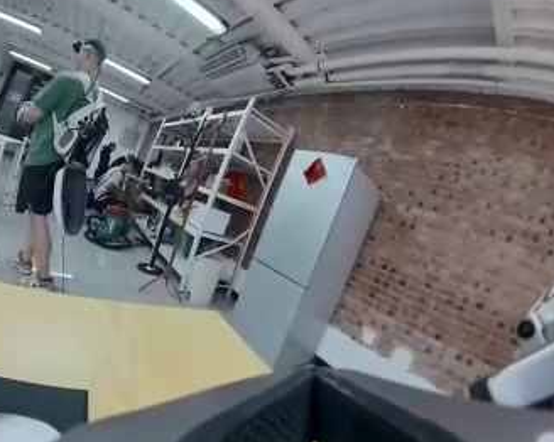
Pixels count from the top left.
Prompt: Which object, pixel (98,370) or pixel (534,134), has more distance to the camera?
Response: It's pixel (534,134).

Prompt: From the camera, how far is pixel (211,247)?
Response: I'd estimate 2.69 meters.

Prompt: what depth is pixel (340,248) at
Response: The camera is 1.63 meters from pixel (340,248).

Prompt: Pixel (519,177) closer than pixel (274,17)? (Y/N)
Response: Y

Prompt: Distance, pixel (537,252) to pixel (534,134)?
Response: They're about 0.82 meters apart.

